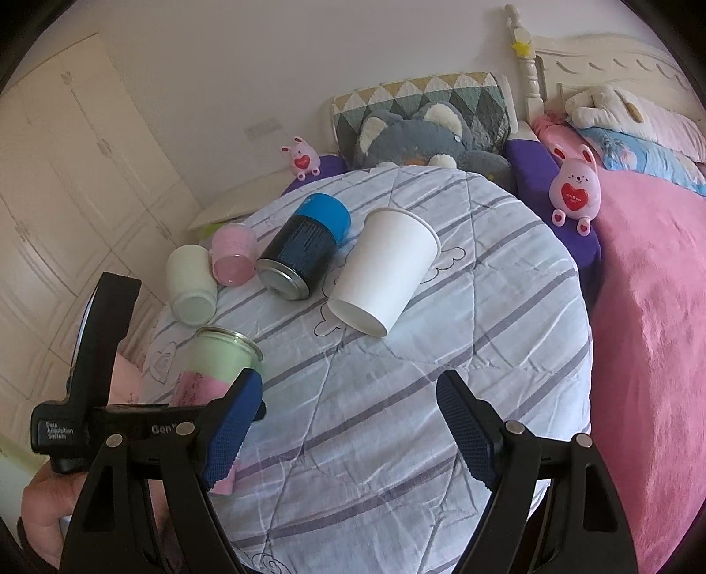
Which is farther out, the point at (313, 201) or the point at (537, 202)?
Of the pair the point at (313, 201) and the point at (537, 202), the one farther out is the point at (537, 202).
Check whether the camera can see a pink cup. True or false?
True
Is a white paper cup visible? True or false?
True
